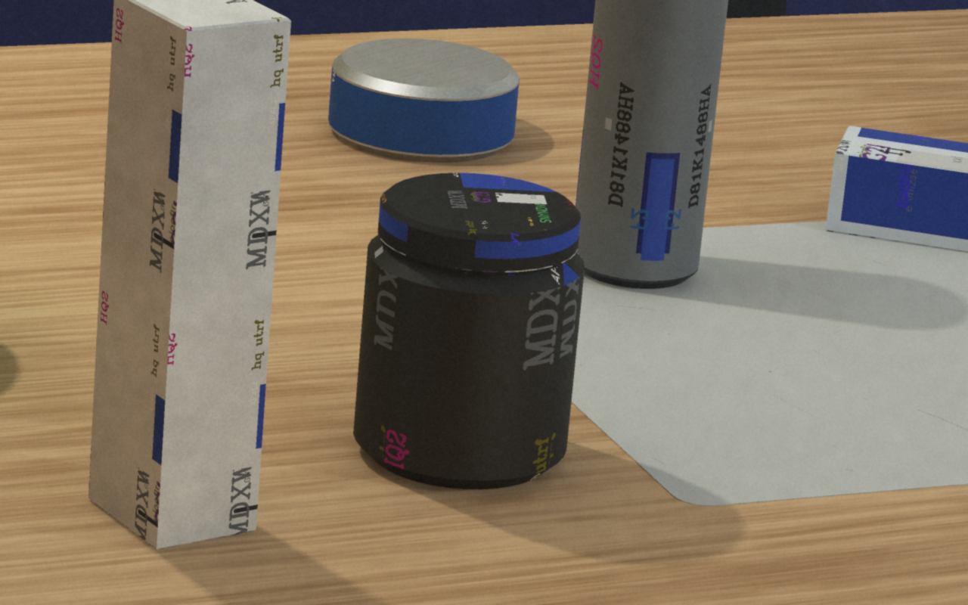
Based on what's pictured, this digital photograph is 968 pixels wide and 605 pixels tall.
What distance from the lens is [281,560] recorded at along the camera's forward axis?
1201 millimetres

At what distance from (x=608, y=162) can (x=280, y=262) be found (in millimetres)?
139

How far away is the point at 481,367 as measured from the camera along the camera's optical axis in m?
1.25

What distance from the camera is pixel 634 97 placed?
57.25 inches

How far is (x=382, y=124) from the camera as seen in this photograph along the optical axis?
161.5 cm

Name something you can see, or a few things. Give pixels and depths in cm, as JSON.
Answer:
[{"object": "box", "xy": [187, 265], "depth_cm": 117.0}, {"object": "jar", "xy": [470, 330], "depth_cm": 124.5}]

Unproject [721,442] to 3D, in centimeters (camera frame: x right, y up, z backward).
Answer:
(8.7, -5.1, -133.3)

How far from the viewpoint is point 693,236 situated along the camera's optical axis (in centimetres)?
148.5

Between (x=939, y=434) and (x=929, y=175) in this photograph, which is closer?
(x=939, y=434)

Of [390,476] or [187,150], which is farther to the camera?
[390,476]

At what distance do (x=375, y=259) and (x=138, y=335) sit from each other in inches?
4.23

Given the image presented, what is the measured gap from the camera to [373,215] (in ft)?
5.07

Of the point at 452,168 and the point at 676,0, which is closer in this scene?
the point at 676,0

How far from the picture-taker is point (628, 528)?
4.104 feet

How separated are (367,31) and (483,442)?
3192mm

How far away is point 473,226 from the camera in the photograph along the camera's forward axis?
124.5 centimetres

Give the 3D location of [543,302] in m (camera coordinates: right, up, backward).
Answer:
(0.020, 0.000, -1.250)

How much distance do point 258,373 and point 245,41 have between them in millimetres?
116
